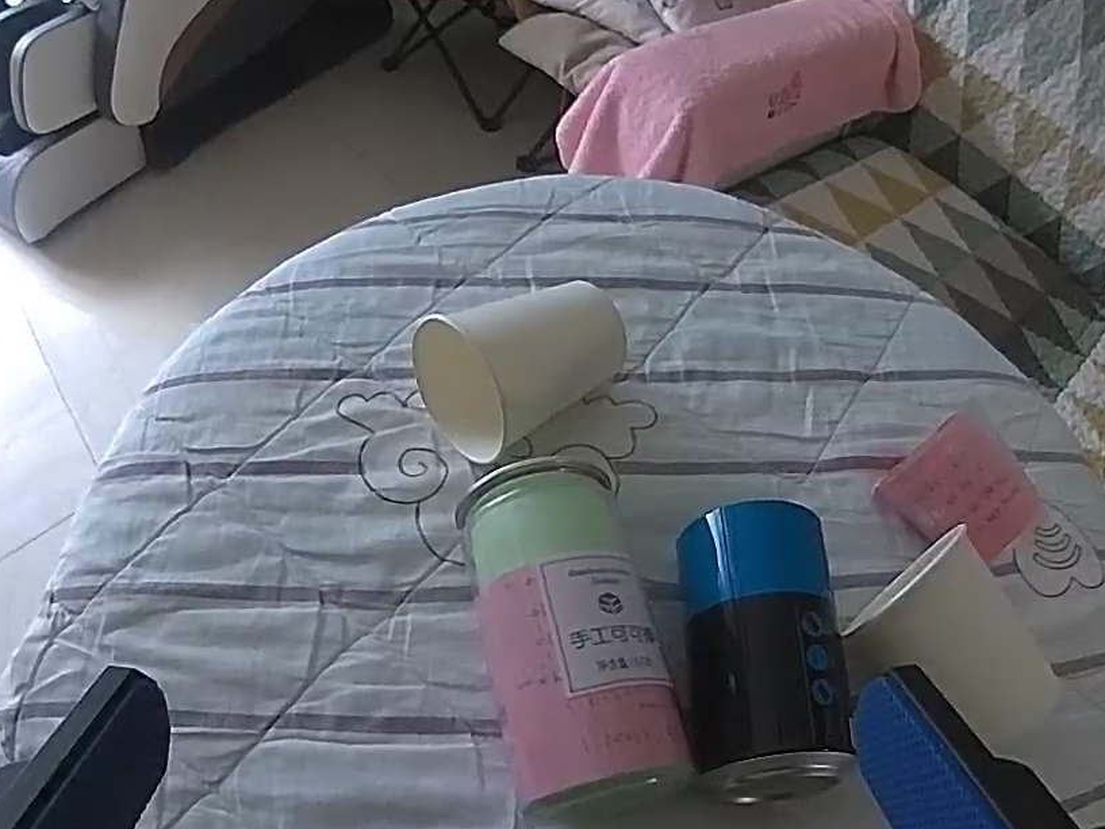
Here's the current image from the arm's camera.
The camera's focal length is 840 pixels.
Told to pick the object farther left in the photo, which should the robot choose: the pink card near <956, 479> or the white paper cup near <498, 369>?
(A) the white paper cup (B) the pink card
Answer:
A
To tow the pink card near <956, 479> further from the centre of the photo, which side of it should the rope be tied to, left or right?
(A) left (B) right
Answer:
B
